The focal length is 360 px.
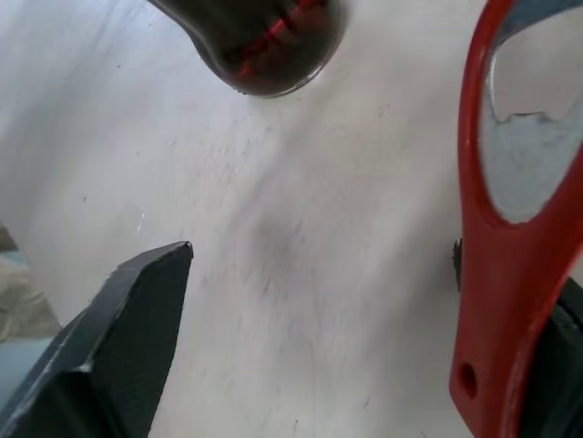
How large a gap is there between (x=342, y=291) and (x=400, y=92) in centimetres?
6.9

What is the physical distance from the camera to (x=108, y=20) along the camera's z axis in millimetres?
221

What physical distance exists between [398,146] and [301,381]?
8.4 centimetres

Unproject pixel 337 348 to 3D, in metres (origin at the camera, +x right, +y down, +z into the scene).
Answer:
(0.016, 0.042, 0.116)

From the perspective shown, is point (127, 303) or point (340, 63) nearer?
point (127, 303)

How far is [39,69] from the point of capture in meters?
0.251

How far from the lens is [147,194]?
172 mm

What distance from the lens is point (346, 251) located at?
121 millimetres

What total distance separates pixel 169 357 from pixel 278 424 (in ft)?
0.193

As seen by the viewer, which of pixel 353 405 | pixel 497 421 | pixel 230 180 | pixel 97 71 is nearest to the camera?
pixel 497 421

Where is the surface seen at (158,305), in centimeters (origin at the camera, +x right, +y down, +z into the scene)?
(-2.8, 1.9, 7.8)

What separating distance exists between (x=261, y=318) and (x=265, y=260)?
21 mm

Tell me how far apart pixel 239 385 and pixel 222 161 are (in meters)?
0.088

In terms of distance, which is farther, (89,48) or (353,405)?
(89,48)

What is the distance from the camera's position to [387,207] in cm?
11.6

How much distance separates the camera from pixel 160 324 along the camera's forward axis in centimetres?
7.9

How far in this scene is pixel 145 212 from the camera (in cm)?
17.1

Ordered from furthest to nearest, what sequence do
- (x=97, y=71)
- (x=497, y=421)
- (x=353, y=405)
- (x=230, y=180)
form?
(x=97, y=71) → (x=230, y=180) → (x=353, y=405) → (x=497, y=421)

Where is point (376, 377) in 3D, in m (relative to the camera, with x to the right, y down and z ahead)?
(0.027, 0.048, 0.108)

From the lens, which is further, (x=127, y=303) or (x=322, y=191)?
(x=322, y=191)

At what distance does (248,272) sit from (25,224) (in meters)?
0.171

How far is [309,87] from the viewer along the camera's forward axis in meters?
0.140

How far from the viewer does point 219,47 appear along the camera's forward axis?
119 mm
